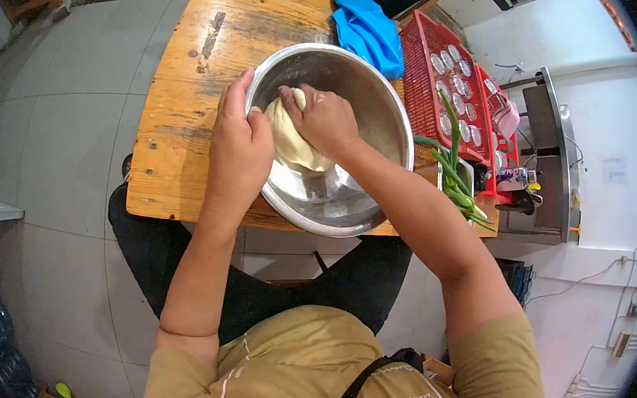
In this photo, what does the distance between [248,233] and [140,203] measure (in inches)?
26.05

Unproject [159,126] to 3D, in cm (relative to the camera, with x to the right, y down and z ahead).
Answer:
(-23.0, -10.7, 28.1)

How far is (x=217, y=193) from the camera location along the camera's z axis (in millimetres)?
203

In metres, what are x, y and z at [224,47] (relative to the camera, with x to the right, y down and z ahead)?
(-0.156, -0.260, 0.325)

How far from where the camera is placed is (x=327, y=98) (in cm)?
31.7

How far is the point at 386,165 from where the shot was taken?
30.8 cm

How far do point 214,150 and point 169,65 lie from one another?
228 mm

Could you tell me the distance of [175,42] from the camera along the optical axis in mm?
283

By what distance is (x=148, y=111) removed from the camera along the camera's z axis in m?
0.270

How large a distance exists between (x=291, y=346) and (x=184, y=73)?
1.460 feet

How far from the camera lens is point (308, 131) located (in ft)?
1.084

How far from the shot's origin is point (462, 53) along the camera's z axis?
0.533 m

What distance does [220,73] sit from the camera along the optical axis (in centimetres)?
32.3

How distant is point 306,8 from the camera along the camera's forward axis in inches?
15.89

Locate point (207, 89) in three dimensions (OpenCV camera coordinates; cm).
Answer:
(-17.1, -17.1, 31.5)
